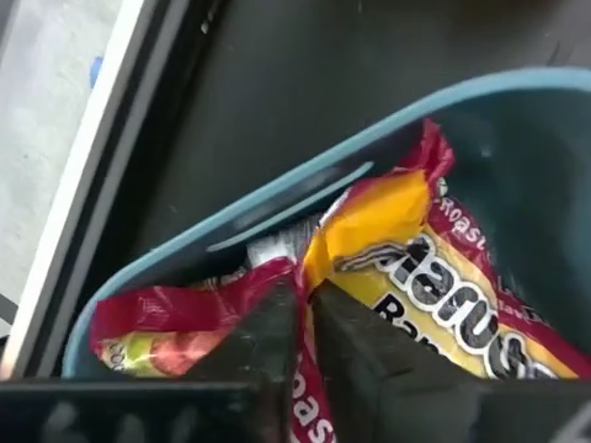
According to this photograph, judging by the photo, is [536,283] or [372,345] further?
[536,283]

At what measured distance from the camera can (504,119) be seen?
3.51 inches

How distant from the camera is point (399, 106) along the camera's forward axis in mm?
154

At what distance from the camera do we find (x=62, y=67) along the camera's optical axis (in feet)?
3.607

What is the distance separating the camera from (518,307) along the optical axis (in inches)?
4.56

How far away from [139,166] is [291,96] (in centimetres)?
7.2

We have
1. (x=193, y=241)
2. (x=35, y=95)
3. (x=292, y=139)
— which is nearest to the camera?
(x=193, y=241)

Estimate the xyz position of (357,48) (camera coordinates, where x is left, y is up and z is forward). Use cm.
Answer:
(-2.4, 6.6, 15.5)

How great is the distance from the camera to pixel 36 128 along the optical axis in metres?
1.130

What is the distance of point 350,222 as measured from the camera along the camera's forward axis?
91mm

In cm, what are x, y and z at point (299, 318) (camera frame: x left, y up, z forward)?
(-0.1, -2.2, 8.9)

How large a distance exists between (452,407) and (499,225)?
112 millimetres

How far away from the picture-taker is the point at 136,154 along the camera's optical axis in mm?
165

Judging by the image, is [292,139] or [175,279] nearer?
[175,279]

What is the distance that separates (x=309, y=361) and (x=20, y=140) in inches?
53.76

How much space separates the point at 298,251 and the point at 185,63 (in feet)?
0.352

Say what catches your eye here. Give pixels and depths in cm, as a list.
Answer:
- red-trimmed packet [411, 283]: 10.5 cm

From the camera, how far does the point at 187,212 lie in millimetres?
174
